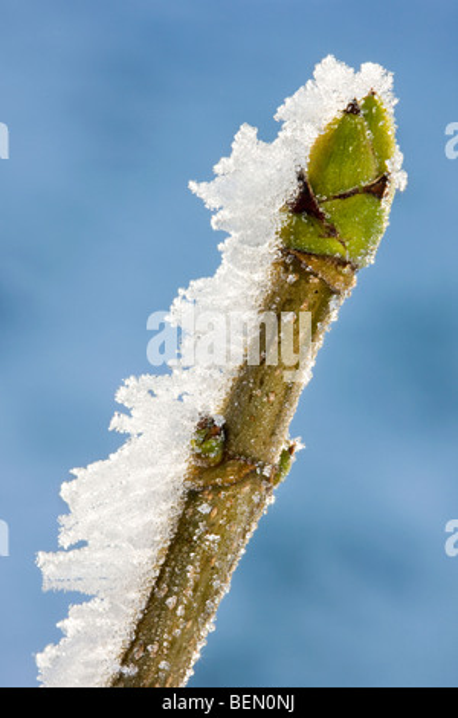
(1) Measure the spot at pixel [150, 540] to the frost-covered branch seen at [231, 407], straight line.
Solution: About 1.0cm
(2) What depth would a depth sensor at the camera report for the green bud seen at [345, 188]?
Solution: About 5.3cm
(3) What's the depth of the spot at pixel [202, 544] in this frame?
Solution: About 5.5cm
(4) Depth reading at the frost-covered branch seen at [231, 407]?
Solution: About 5.7cm
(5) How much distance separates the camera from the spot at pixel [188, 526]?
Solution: About 5.6cm
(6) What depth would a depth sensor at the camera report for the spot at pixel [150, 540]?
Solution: About 5.8cm
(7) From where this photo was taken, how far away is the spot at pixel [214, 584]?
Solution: About 5.6cm
